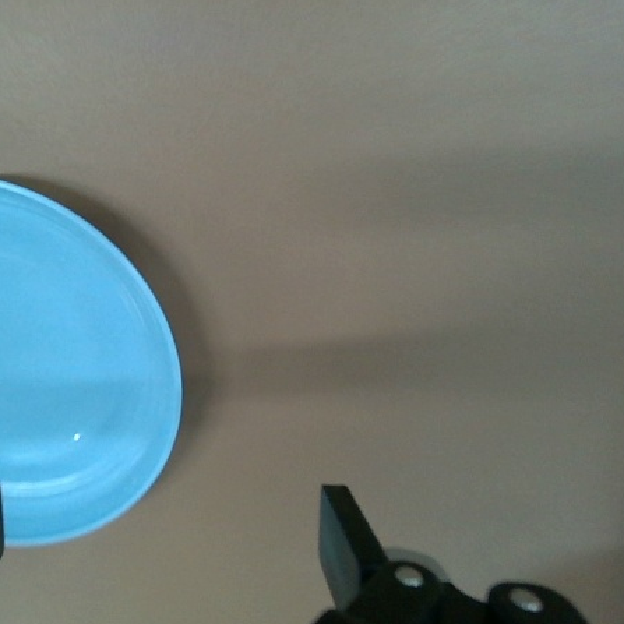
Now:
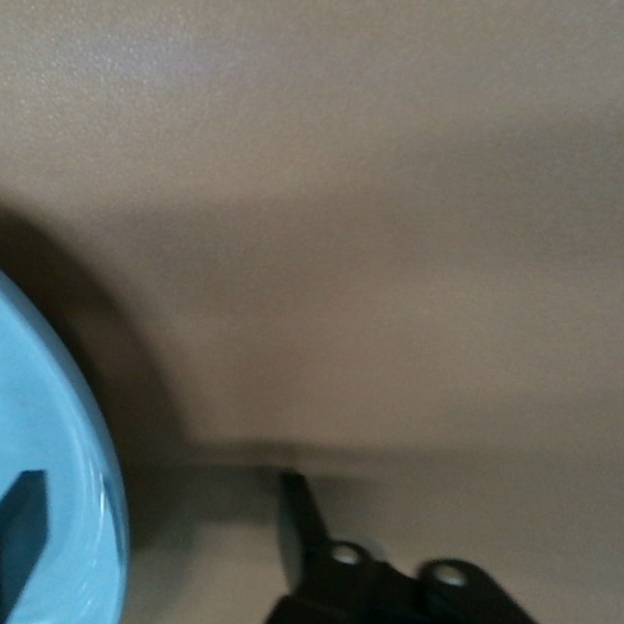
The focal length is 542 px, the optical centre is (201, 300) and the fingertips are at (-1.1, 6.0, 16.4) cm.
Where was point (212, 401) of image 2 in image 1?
[226, 321]
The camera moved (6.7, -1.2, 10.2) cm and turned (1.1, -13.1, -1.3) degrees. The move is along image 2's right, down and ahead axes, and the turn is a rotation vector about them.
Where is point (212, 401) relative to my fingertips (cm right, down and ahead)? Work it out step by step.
Match in image 1: (226, 321)
Lens distortion: small
Without the rotation = (226, 321) rotated by (-1.1, 13.1, 1.3) degrees = (353, 334)
Disparity in x = 353 - 212 = 141 px
Pixels from centre = 353 - 201 = 152 px
Depth = (focal length × move right - pixels from centre × move ahead) / disparity = (542 × 6.7 - 152 × 10.2) / 141 = (3631.4 - 1550.4) / 141 = 2081 / 141 = 14.8 cm
Right of the camera = (x - centre x) × depth / focal length = (212 - 201) × 14.8 / 542 = 0.3 cm
Down from the camera = (y - centre y) × depth / focal length = (401 - 300) × 14.8 / 542 = 2.8 cm
From the fingertips = (right, down, depth) - fingertips = (0.3, 2.8, 14.8) - (-1.1, 6.0, 16.4) = (1.4, -3.2, -1.6) cm
Between the fingers? no
